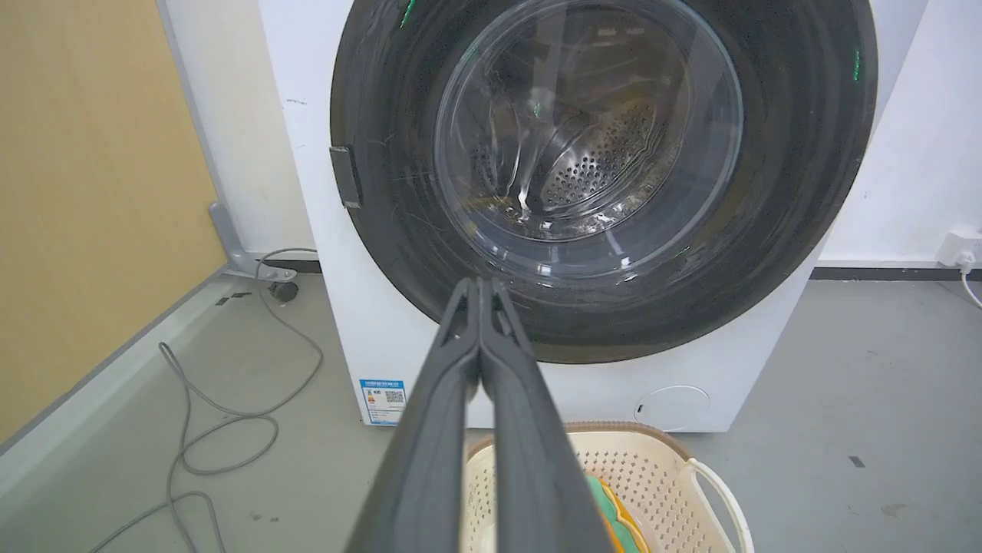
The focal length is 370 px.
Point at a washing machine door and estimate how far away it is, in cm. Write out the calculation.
Location: (782, 193)
Opposite edges: (337, 182), (852, 182)
Apparent size = 852 − 337 = 515 px
True size ≈ 49.0 cm
Distance from the camera = focal length × true size / apparent size = 370 × 49.0 / 515 = 35.2 cm
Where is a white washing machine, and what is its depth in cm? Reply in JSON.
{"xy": [344, 319], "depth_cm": 51.5}
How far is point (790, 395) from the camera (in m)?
0.70
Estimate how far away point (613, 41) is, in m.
0.35
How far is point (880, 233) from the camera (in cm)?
94.9
